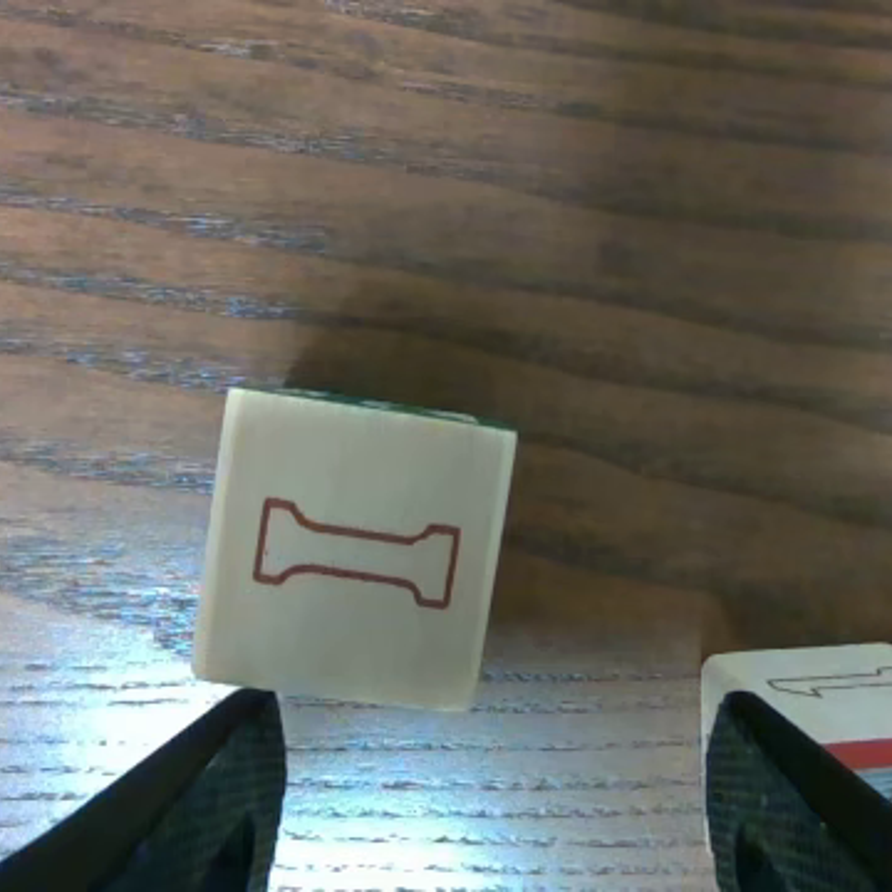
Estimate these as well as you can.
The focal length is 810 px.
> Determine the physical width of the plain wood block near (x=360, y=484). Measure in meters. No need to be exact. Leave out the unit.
0.03
